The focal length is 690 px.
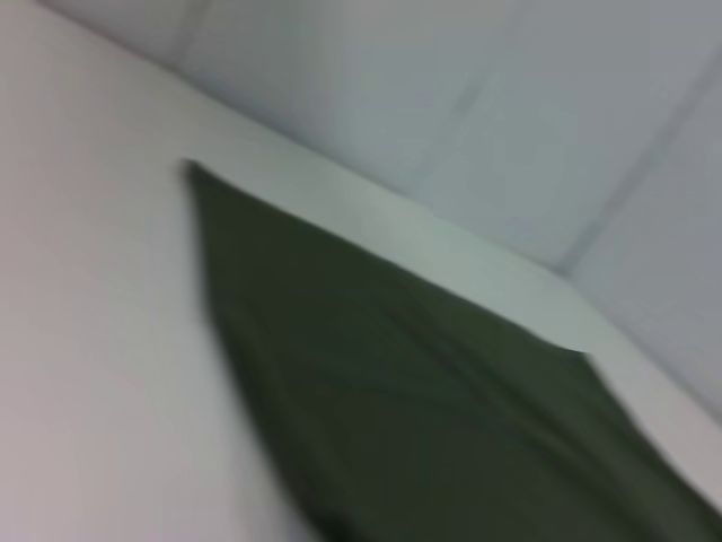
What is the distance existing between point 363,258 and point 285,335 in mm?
245

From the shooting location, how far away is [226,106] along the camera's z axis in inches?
36.66

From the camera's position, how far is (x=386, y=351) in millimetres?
522

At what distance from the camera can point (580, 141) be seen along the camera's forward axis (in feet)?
3.718

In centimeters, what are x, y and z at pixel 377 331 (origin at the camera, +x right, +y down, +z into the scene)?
(1.8, 4.4, 54.4)

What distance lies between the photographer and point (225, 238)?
53.4cm

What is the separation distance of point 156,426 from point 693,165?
1070mm

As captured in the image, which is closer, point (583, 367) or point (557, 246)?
point (583, 367)

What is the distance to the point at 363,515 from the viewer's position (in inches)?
13.00

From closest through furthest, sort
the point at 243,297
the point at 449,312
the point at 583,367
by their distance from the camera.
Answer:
the point at 243,297 < the point at 449,312 < the point at 583,367

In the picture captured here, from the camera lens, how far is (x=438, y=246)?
0.913m

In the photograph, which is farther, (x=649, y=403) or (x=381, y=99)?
(x=381, y=99)

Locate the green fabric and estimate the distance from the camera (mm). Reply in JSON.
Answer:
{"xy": [452, 419], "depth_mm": 485}

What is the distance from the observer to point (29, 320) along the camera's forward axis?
1.072 ft

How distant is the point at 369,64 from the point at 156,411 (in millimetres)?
753

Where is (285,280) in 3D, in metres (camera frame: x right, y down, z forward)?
(-0.053, 0.004, 0.530)

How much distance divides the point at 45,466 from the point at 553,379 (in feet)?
1.774

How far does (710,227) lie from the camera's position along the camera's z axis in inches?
42.55
